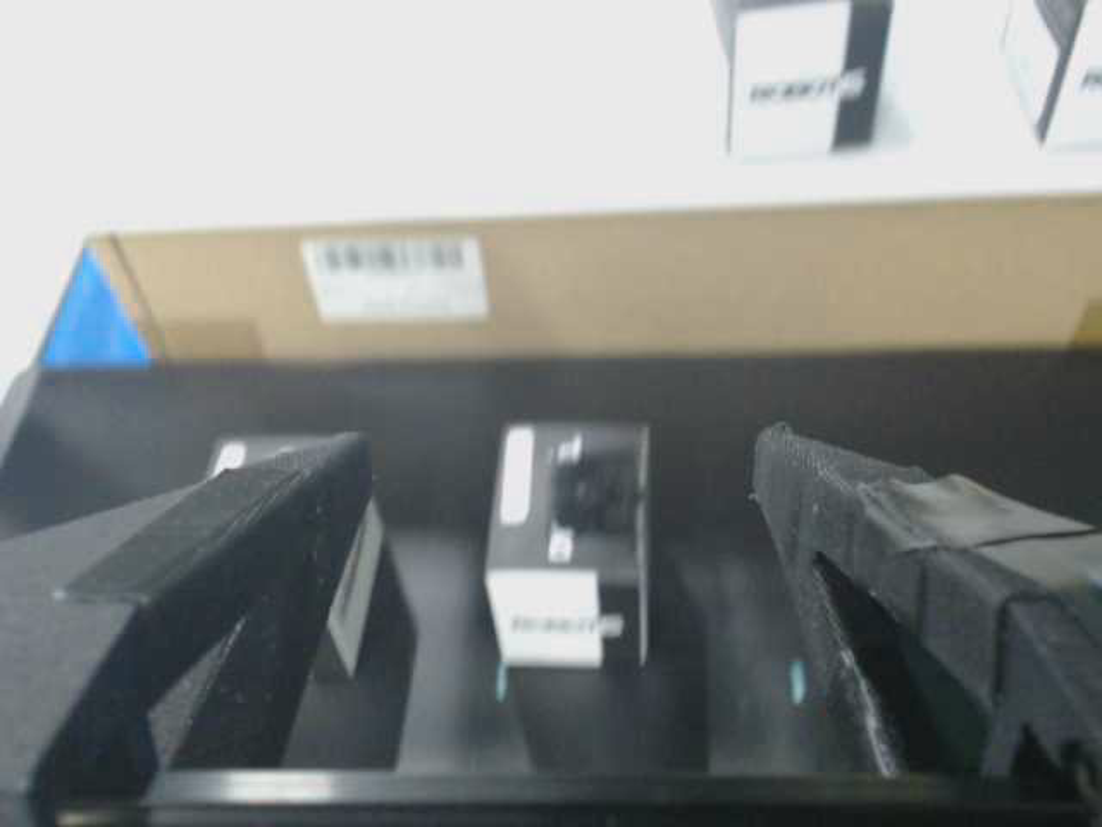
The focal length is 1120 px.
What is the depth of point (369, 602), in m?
0.396
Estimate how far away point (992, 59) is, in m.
0.392
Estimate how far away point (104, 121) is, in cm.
42.0
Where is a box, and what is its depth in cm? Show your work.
Position in the image: (804, 59)
Endpoints: (730, 79), (880, 79)
Apparent span = 880 - 730 = 150 px
True span ~ 4.7 cm
Distance from the camera = focal length * true span / apparent span = 1120 * 4.7 / 150 = 35.1 cm
